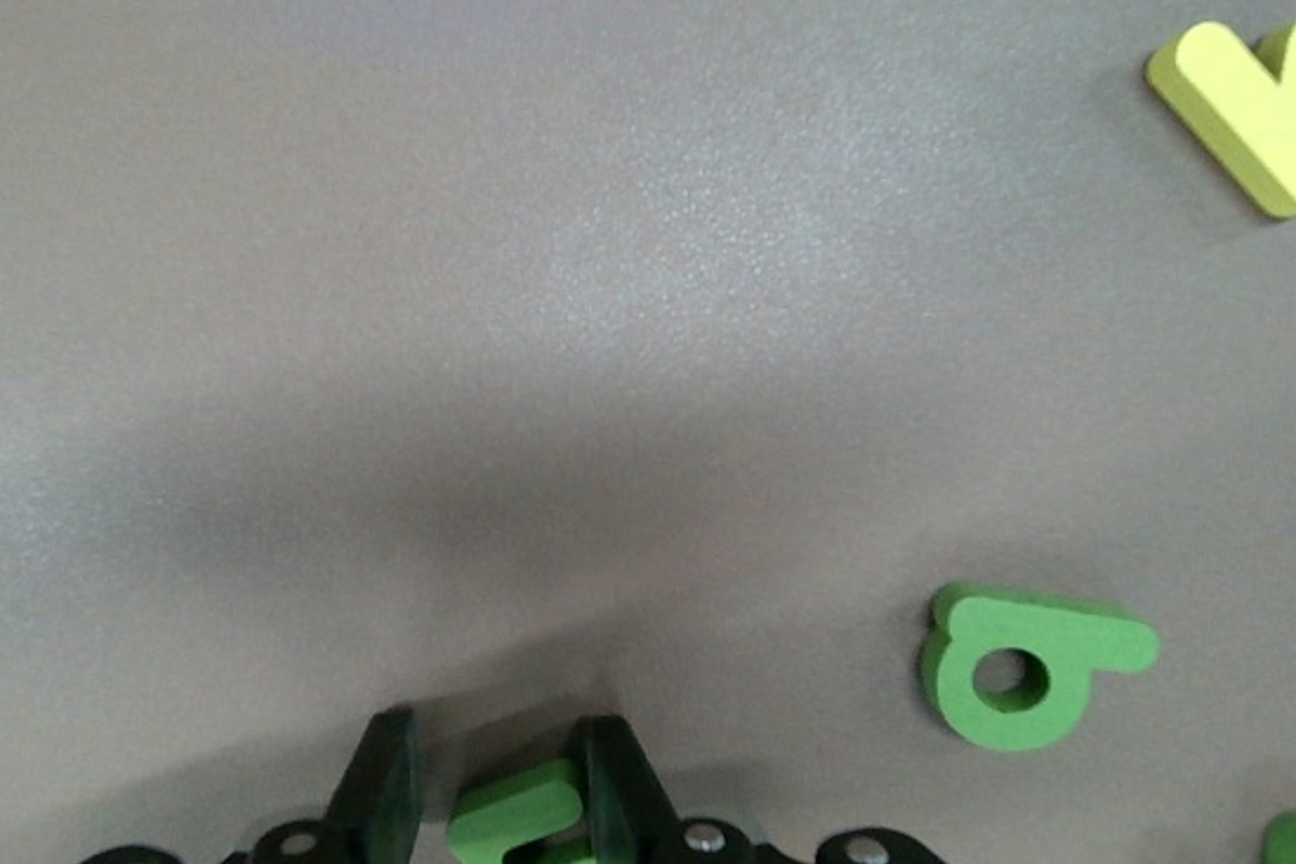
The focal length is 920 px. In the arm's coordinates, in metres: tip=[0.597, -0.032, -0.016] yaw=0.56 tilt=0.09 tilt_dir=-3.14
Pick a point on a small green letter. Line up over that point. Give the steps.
Small green letter: at (526, 843)
Going straight down, the gripper lands at: (505, 766)
Offset right in the picture ≈ 0.005 m
Offset up in the picture ≈ -0.008 m
Picture right, in the arm's axes = (cos(yaw), sin(yaw)) = (cos(0.56), sin(0.56)) = (0.847, 0.531)
Picture up, in the arm's axes = (-sin(yaw), cos(yaw)) = (-0.531, 0.847)
Move = offset right · picture right + offset up · picture up = 0.005 · (0.847, 0.531) + (-0.008) · (-0.531, 0.847) = (0.008, -0.004) m
Goal = tip + move = (0.597, -0.032) + (0.008, -0.004) = (0.605, -0.036) m
Length of the move = √(0.008² + (-0.004)²) = 0.009 m
Lined up before moving (within 0.02 m)? 0.009 < 0.02, so yes
